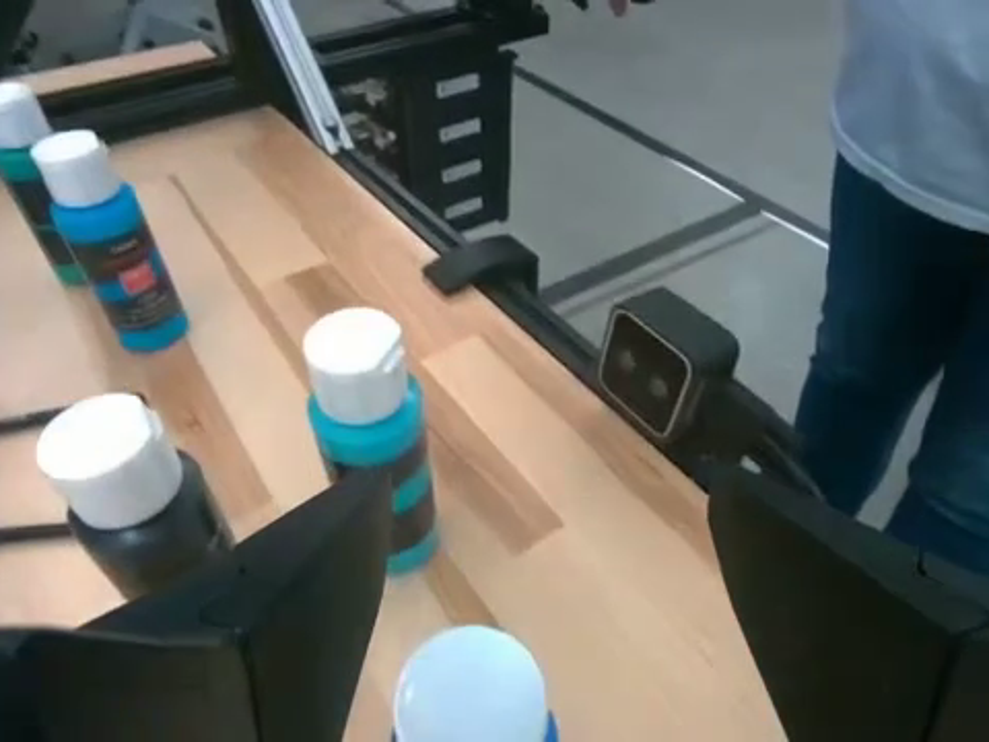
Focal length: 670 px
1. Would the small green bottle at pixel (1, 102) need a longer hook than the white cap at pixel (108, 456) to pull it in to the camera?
Yes.
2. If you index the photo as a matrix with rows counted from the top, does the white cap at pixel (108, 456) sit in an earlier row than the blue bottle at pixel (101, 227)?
No.
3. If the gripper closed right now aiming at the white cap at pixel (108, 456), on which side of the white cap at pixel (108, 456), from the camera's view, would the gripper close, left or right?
Right.
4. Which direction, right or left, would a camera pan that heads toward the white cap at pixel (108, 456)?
Left.
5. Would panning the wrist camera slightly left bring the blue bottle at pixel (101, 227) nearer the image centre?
Yes.
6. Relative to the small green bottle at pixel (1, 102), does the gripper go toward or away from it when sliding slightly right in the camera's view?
Away from.
